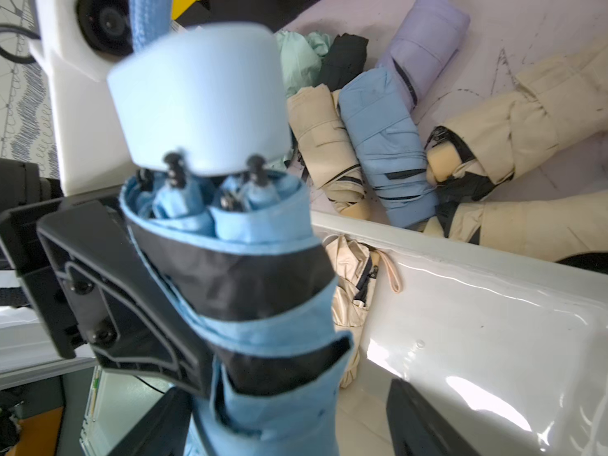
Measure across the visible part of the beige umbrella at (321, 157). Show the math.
Physical span ≈ 5.5 cm
Endpoints: (305, 164), (351, 147)
Apparent span = √((351 - 305)² + (164 - 147)²) = 49 px
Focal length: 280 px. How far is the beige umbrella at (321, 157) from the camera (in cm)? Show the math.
Distance from the camera = focal length · physical span / apparent span = 280 · 5.5 / 49 = 31.4 cm
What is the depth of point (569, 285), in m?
0.145
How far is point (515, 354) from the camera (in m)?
0.264
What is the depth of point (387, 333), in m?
0.334
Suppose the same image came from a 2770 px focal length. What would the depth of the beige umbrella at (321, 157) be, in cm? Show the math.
Distance from the camera = focal length · physical span / apparent span = 2770 · 5.5 / 49 = 310.9 cm
